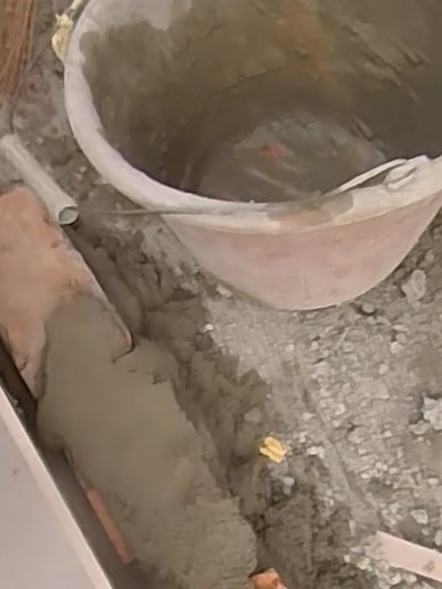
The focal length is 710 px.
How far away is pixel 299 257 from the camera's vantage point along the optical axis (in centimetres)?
45.7

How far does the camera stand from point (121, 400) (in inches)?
18.10

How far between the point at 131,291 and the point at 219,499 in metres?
0.183

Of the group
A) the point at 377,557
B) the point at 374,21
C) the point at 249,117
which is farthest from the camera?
the point at 249,117

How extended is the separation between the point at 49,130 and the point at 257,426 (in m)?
0.341

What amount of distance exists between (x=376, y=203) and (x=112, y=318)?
7.75 inches

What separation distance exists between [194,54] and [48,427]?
0.300m

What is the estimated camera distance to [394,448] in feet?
1.782

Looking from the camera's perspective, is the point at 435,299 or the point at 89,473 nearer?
the point at 89,473

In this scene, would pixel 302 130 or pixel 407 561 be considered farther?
pixel 302 130

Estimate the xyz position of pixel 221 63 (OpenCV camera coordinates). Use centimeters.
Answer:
(-0.1, -18.1, 57.4)

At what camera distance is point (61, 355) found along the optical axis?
1.533 feet

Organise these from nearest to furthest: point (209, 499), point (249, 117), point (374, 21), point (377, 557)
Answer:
point (209, 499), point (377, 557), point (374, 21), point (249, 117)

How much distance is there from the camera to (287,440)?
1.743 ft

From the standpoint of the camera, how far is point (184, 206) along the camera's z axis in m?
0.389

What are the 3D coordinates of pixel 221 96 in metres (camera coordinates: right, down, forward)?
(-0.001, -0.162, 0.596)

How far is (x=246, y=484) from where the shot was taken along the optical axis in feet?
1.633

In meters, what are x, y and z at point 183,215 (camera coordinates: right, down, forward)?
(-0.021, -0.043, 0.389)

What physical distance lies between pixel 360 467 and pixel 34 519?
243 millimetres

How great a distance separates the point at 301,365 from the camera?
56.2 cm

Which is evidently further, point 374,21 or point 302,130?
point 302,130

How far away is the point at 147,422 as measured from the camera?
0.454m

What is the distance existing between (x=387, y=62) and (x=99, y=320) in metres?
0.307
